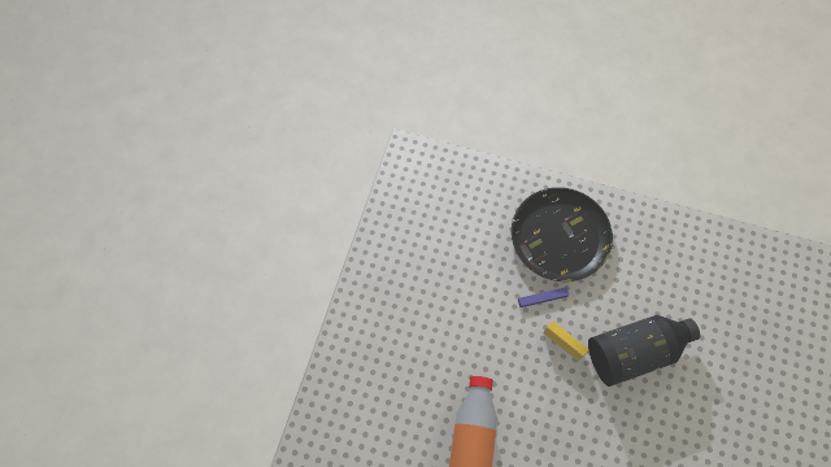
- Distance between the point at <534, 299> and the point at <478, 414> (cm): 18.9
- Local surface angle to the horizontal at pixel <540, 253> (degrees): 0
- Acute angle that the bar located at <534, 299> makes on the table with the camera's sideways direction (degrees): 13
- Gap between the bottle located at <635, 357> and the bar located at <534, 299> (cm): 7.2
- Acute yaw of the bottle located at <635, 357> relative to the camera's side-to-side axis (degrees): 19
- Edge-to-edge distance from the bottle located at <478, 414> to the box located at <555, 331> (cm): 10.2
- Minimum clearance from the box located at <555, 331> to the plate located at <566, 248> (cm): 6.1
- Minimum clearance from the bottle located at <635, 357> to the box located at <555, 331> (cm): 0.6
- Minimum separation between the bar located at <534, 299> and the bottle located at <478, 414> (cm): 11.5
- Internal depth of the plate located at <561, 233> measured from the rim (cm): 1.5
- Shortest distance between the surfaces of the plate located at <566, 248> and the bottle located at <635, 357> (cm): 8.3
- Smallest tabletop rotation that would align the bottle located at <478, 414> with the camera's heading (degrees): 9
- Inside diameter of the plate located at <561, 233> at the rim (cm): 14.0
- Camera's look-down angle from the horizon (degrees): 68
